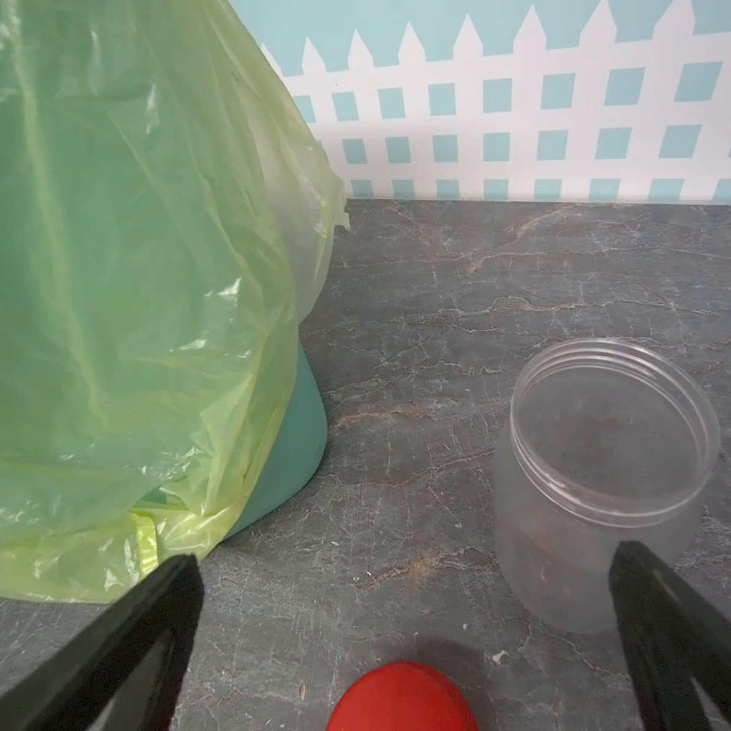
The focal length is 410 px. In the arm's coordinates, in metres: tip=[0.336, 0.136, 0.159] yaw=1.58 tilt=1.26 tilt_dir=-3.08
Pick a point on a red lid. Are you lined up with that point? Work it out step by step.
Red lid: at (401, 697)
Where the gripper would land, going straight down: (444, 686)
Gap right in the picture ≈ -0.019 m
Gap up in the picture ≈ -0.003 m
Picture right, in the arm's axes = (cos(yaw), sin(yaw)) = (cos(1.58), sin(1.58)) = (-0.009, 1.000)
Picture up, in the arm's axes = (-sin(yaw), cos(yaw)) = (-1.000, -0.009)
Move = gap right × picture right + gap up × picture up = -0.019 × (-0.009, 1.000) + (-0.003) × (-1.000, -0.009) = (0.003, -0.019) m
Goal = tip + move = (0.336, 0.136) + (0.003, -0.019) = (0.339, 0.117) m
Length of the move = √(0.003² + (-0.019)²) = 0.019 m
Lined up (within 0.02 m)? 0.019 < 0.02, so yes
